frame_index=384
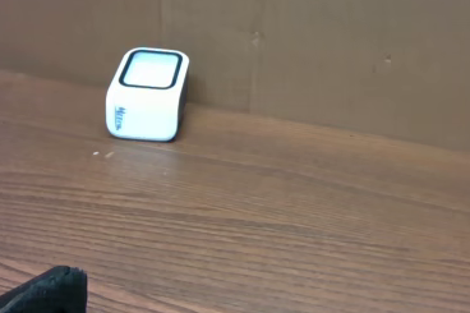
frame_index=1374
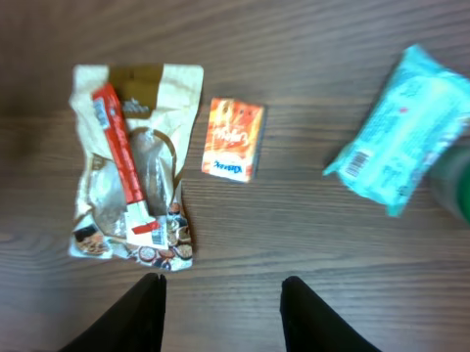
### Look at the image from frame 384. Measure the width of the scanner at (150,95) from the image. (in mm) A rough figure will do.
Somewhere near 92 millimetres.

